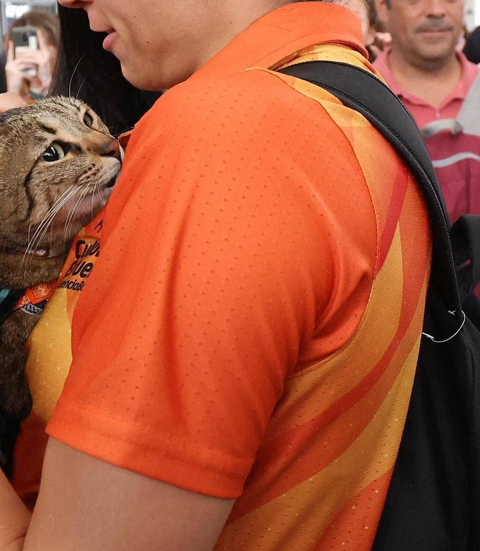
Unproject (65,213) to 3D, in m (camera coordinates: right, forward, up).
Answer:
(-0.25, 1.30, 0.09)

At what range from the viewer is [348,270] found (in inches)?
26.2

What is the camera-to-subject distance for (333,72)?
76 cm

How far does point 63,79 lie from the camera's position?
1.48m

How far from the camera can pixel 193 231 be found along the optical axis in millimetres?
618

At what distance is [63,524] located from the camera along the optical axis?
0.63m

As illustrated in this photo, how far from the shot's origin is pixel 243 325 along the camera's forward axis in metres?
0.62

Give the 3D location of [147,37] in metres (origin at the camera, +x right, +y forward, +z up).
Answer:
(-0.09, 0.86, 0.23)

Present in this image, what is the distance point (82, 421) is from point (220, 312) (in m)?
0.12

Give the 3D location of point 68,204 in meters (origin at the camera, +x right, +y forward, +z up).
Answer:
(-0.25, 1.30, 0.10)

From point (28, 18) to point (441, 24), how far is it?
2.55 metres

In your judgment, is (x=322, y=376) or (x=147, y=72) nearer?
(x=322, y=376)

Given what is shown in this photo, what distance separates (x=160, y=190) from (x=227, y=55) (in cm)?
20

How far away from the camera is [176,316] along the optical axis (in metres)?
0.61

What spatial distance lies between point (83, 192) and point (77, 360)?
666mm

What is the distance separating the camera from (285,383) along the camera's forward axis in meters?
0.70

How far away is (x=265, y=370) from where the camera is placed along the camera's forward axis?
64 centimetres

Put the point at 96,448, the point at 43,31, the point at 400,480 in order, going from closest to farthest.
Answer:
the point at 96,448 → the point at 400,480 → the point at 43,31

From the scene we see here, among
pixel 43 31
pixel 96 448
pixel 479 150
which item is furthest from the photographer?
pixel 43 31

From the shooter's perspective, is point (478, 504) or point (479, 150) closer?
point (478, 504)

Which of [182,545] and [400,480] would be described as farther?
[400,480]

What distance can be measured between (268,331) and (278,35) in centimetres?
31

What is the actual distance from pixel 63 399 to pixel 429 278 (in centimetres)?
36
